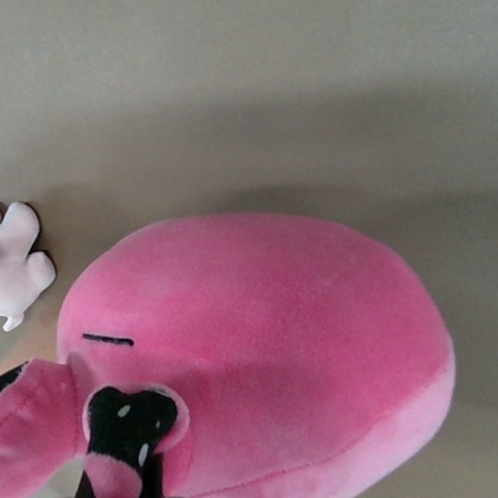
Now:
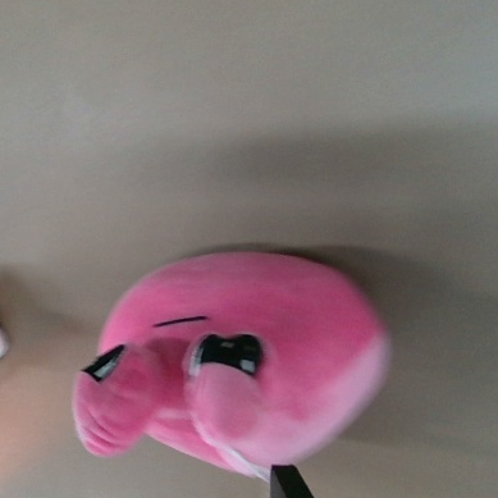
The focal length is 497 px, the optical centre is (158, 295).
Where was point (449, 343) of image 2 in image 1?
out of view
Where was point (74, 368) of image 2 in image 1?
hidden
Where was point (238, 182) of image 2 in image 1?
[333, 68]
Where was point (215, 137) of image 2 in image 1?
[308, 16]
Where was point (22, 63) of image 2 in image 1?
out of view
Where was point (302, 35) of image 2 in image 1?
out of view
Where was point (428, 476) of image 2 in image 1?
out of view
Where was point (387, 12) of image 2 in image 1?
out of view
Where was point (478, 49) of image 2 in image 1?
out of view
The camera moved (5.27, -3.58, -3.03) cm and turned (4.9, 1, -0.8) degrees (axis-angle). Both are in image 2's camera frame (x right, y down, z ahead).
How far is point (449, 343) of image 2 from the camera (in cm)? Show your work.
Match in image 1: out of view, so can't triangulate
Depth: about 33.1 cm
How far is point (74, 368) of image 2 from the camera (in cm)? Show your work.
Match in image 1: hidden, so can't triangulate
Depth: about 52.8 cm
